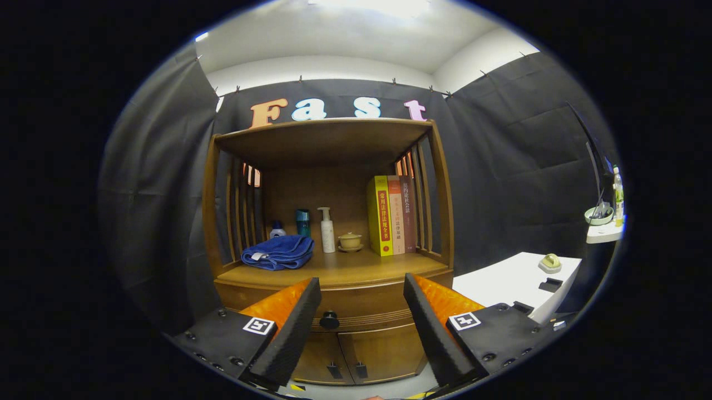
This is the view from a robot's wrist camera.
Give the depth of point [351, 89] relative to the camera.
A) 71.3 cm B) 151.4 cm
B
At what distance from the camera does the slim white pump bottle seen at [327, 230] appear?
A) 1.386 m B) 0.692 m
B
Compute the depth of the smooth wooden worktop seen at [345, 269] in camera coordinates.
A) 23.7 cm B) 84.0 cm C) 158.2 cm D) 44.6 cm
D
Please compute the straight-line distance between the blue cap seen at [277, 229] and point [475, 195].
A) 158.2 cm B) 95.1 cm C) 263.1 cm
A
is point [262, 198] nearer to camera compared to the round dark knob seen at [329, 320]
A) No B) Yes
A
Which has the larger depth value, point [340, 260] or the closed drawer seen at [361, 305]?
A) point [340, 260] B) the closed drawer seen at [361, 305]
A
